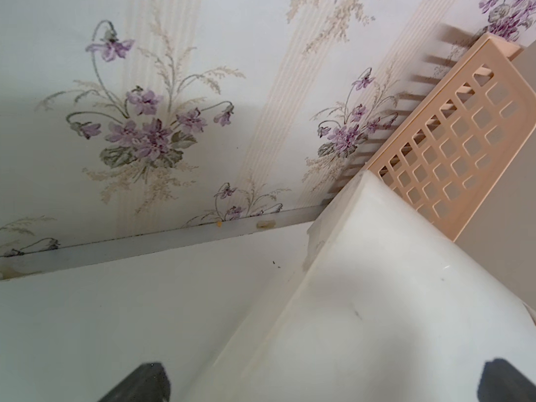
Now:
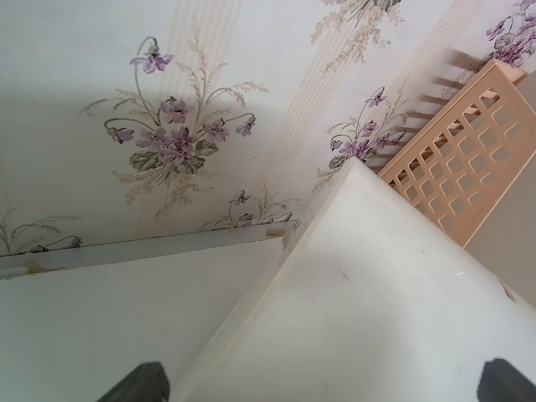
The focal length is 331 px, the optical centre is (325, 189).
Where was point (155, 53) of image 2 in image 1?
[113, 39]
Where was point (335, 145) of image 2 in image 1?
[323, 131]
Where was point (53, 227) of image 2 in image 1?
[26, 230]
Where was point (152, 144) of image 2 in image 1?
[122, 138]
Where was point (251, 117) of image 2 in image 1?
[228, 105]
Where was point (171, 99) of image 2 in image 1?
[138, 89]
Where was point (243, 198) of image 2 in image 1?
[229, 190]
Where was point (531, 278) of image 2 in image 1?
[530, 263]
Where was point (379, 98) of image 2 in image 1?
[367, 79]
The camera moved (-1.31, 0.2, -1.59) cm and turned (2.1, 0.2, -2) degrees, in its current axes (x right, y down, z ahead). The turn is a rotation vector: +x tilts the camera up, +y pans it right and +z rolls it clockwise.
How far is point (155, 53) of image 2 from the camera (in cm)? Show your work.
In image 1: (113, 39)
Lens distortion: small, but non-square pixels can throw off triangulation
Depth ≈ 21.4 cm
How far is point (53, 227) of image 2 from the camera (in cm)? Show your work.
In image 1: (26, 230)
Lens distortion: small
With the camera's turn undone = (26, 230) rotated by (-2.1, -0.2, 2) degrees = (21, 232)
Disparity in x = 21 - 53 = -32 px
Pixels from centre = 21 - 325 = -304 px
Depth = (focal length · move right - pixels from centre · move ahead) / disparity = (331 · (-1.31) - (-304) · (-1.59)) / (-32) = (-433.61 - 483.36) / (-32) = -916.97 / (-32) = 28.7 cm
